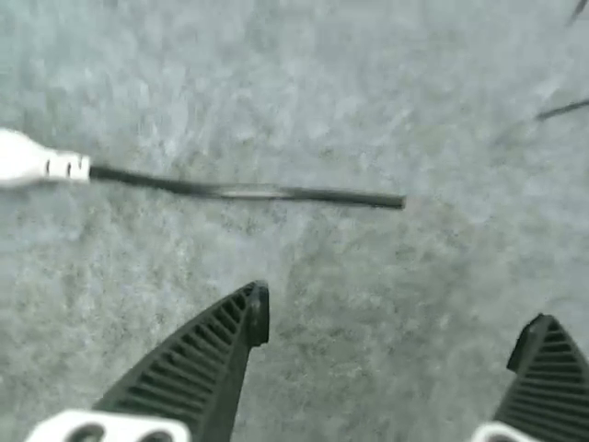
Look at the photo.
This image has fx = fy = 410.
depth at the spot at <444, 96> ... 21.8 centimeters
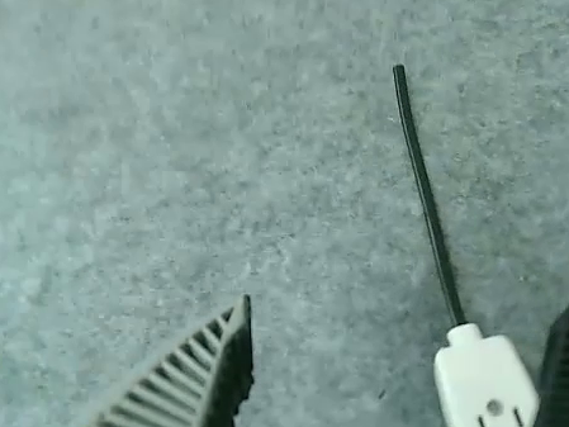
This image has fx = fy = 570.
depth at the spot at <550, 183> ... 24.0 centimeters
